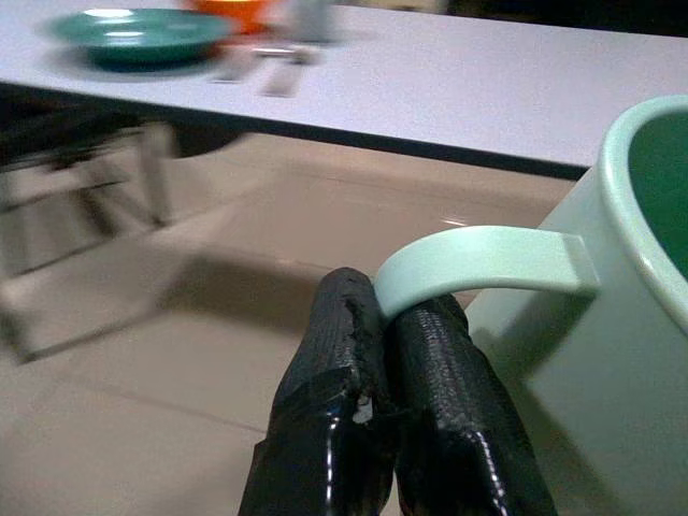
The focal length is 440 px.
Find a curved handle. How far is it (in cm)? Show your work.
Pixel: (483, 268)
Edge pixels: (374, 280), (587, 252)
Size in the image = √((587 - 374)² + (280 - 252)²) = 215 px
Real size ≈ 3.6 cm
Depth = focal length · real size / size in the image = 440 · 3.6 / 215 = 7.4 cm
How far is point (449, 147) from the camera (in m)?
0.353
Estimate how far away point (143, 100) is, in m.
0.414
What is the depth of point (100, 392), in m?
0.891
